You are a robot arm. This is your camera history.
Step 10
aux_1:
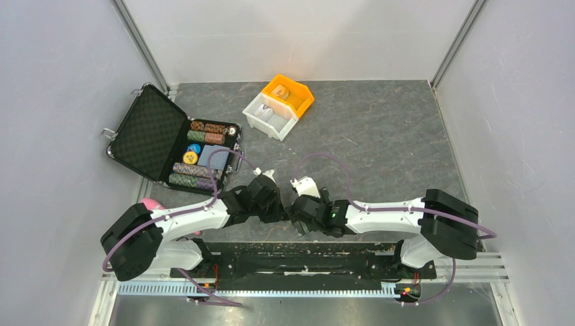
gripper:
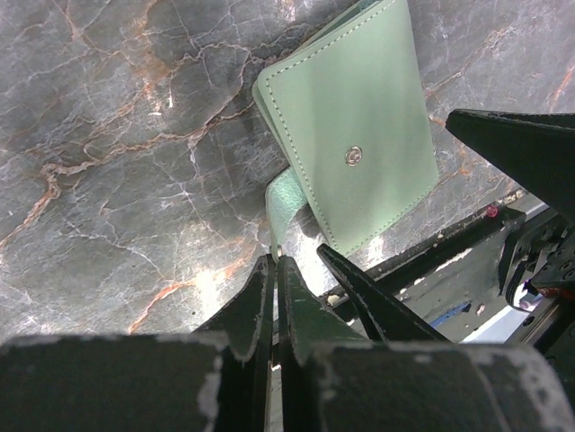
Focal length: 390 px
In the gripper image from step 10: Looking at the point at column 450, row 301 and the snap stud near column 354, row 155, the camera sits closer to the snap stud near column 354, row 155.
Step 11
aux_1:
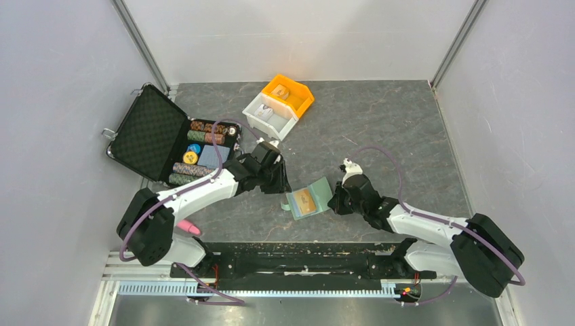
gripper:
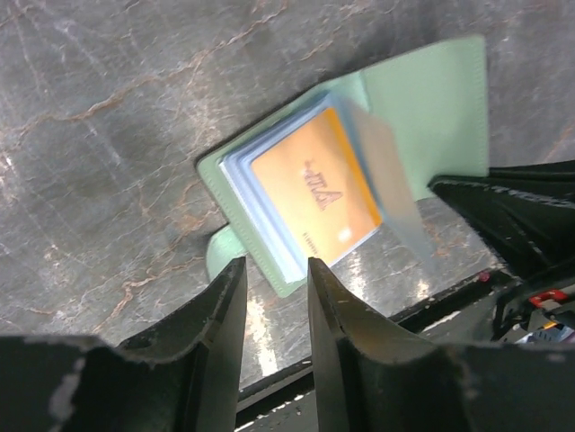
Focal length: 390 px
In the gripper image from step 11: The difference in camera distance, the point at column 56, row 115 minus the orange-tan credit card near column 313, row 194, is -0.063m.
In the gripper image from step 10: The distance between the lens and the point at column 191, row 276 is 0.169m.
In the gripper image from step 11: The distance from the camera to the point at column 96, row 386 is 0.033m.
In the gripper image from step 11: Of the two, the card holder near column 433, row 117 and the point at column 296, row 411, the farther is the point at column 296, row 411.
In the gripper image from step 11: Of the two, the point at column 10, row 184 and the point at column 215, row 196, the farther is the point at column 215, row 196.
